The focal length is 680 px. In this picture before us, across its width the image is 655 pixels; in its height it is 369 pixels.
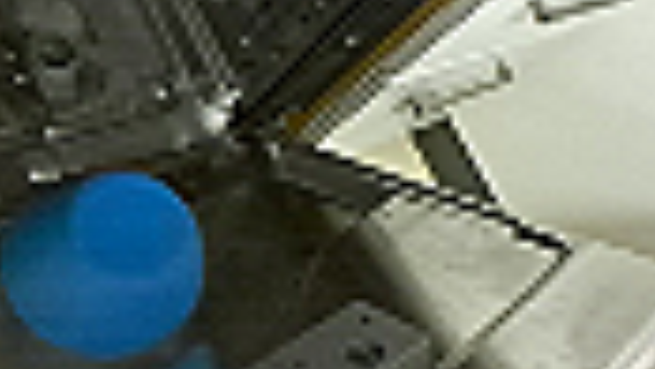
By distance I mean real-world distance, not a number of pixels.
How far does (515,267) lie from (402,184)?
0.177 metres

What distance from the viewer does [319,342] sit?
47.0cm

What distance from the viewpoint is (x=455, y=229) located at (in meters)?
0.629

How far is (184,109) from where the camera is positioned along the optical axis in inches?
35.10

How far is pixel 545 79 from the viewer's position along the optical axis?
1074 millimetres

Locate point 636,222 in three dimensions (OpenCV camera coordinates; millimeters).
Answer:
(472, 58, 1026)

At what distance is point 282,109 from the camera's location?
0.863 m

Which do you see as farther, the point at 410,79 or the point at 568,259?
the point at 410,79

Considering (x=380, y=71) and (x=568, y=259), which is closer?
(x=568, y=259)

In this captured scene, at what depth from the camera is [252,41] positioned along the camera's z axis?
848mm

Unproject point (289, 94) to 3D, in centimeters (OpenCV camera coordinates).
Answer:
(-4.5, -11.1, 83.8)

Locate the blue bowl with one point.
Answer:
[109,259]

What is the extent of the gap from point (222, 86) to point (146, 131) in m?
0.115

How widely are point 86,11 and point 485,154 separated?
0.683 m

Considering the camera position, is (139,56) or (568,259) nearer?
(568,259)

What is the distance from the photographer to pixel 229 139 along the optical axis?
2.918ft

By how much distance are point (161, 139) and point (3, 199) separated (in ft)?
0.650

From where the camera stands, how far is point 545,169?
3.654 feet
